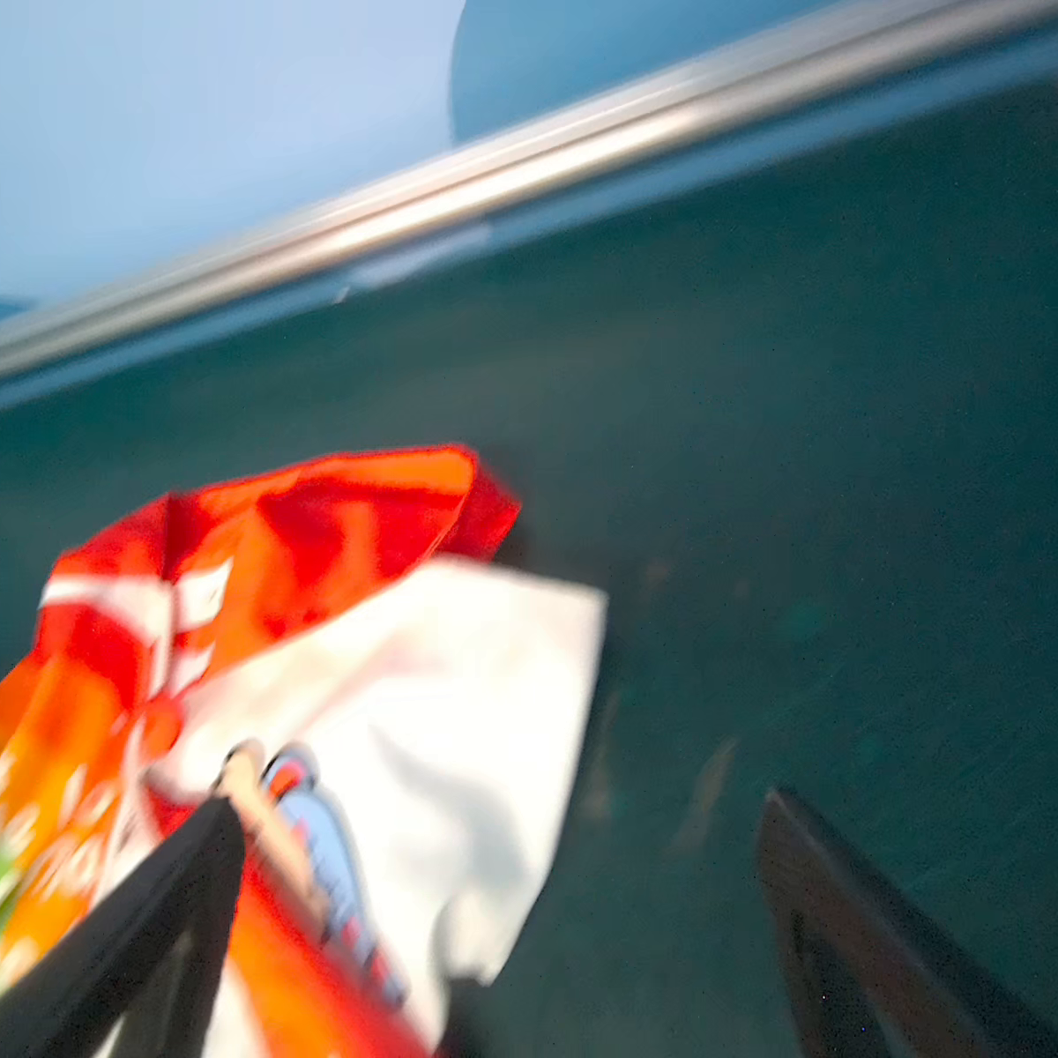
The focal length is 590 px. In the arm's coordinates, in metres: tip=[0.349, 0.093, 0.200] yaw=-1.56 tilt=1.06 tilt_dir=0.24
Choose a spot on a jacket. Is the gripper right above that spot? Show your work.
Jacket: at (440, 697)
Spot straight below the gripper: (651, 854)
Gap right in the picture ≈ -0.086 m
Gap up in the picture ≈ 0.062 m
Picture right, in the arm's axes = (cos(yaw), sin(yaw)) = (cos(-1.56), sin(-1.56)) = (0.011, -1.000)
Picture up, in the arm's axes = (-sin(yaw), cos(yaw)) = (1.000, 0.011)
Move = gap right · picture right + gap up · picture up = -0.086 · (0.011, -1.000) + 0.062 · (1.000, 0.011) = (0.061, 0.087) m
New position = tip + move = (0.349, 0.093) + (0.061, 0.087) = (0.410, 0.180) m
Distance to move = √(0.061² + 0.087²) = 0.106 m
Lined up (within 0.02 m)? 0.106 ≥ 0.02, so no
